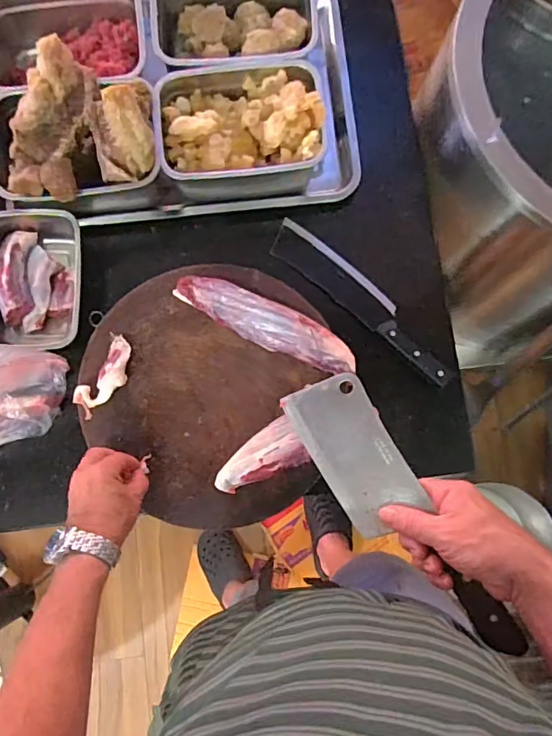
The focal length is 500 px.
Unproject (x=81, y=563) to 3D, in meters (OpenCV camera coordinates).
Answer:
(-0.181, 0.182, 0.436)

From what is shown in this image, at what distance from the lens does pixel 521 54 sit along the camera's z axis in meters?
0.71

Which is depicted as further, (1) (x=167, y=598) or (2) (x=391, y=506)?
(1) (x=167, y=598)

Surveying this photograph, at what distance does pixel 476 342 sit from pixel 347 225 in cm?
47.9

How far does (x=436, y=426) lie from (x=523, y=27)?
519mm

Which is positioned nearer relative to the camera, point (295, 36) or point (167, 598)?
point (295, 36)

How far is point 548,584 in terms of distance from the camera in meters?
0.38

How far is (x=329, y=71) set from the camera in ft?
2.48

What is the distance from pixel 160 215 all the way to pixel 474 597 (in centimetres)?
60.6

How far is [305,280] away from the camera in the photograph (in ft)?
2.32

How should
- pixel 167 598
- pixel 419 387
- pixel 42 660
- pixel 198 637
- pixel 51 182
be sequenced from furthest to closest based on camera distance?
pixel 167 598, pixel 419 387, pixel 51 182, pixel 198 637, pixel 42 660

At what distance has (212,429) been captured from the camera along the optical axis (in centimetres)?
62.0

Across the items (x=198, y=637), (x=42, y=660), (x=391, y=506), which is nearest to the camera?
(x=42, y=660)

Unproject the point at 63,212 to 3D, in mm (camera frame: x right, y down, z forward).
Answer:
(-267, -192, 623)

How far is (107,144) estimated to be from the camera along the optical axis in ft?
1.94

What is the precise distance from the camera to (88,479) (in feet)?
1.66

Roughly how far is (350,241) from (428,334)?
165 millimetres

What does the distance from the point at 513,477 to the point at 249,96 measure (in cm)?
111.6

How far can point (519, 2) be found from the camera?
70.2cm

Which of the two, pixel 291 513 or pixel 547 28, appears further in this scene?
pixel 291 513

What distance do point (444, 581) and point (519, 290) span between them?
25.63 inches

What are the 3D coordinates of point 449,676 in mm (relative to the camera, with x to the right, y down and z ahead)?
(111, 199, 314)

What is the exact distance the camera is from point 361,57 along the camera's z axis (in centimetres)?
73.9
